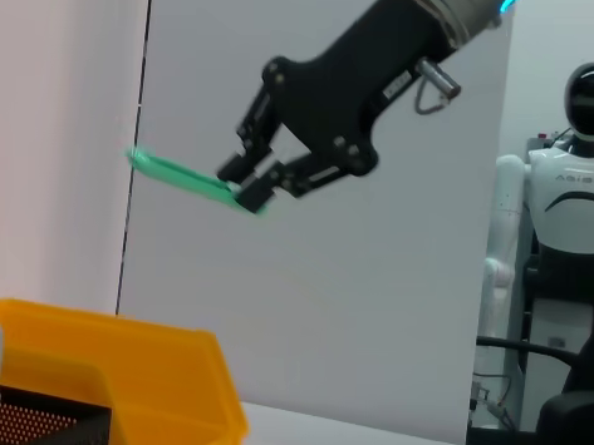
straight-line distance the surface at column 523, row 178 to the pale wall at column 377, row 293:
160.2cm
the pale wall at column 377, row 293 camera range:
79.4cm
3D dist the surface at column 150, row 414 to the surface at column 329, row 21:
45.7cm
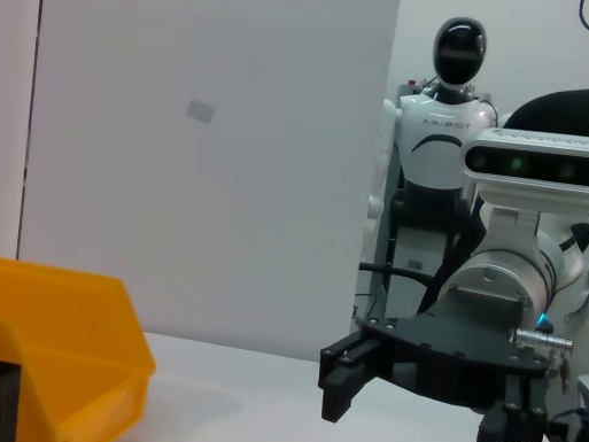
straight-line distance the surface at column 426, row 227 to the yellow bin at column 45, row 346:
195.6cm
the yellow bin at column 45, row 346 camera range:
50.0cm
3D dist the surface at column 9, row 150 to the surface at column 60, row 382:
36.1cm
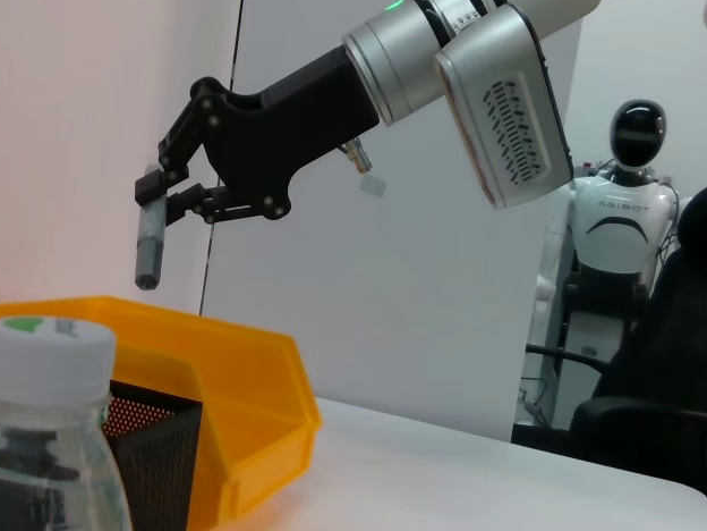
straight-line distance the surface at column 656, row 184 to the surface at column 98, row 50:
194.4cm
the surface at column 118, row 490 camera range:
19.0cm
3D dist the surface at column 68, row 226 to the surface at column 690, row 136:
228.2cm
